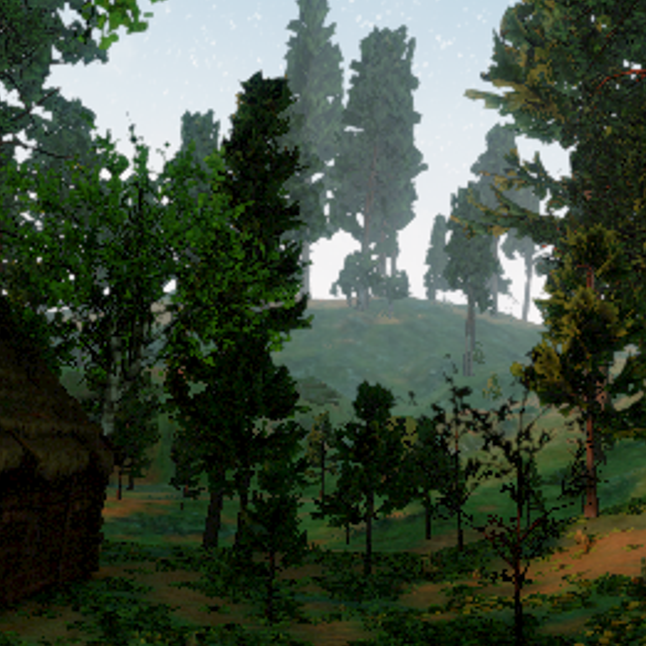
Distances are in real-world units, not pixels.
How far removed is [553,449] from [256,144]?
35.8 metres

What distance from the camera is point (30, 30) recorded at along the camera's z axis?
64118 millimetres

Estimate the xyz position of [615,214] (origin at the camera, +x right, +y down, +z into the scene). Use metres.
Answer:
(21.75, -8.29, 57.36)

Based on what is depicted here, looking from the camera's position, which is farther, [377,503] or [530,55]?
[530,55]

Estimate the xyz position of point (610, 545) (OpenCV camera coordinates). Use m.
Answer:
(9.45, 7.13, 26.42)

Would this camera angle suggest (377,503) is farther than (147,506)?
Yes

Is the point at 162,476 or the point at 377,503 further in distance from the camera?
the point at 162,476

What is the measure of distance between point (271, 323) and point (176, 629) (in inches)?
600

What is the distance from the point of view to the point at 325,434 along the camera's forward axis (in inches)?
2387

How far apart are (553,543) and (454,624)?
12952 mm

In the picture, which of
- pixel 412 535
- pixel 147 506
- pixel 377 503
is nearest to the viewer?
pixel 412 535

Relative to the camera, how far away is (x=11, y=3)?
61.5 meters

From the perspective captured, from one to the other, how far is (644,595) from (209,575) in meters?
13.0

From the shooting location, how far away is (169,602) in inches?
821

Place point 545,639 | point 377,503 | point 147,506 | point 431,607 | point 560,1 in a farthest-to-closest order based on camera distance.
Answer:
point 560,1
point 377,503
point 147,506
point 431,607
point 545,639

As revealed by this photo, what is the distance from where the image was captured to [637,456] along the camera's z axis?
5754cm

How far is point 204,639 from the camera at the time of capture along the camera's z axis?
17.2 metres

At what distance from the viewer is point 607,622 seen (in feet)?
54.6

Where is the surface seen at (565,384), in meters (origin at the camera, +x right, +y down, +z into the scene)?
(9.12, 2.17, 29.63)

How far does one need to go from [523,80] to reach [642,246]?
24515mm

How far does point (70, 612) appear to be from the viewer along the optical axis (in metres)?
19.1

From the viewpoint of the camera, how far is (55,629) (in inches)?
686

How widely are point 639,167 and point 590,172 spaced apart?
4.59 metres
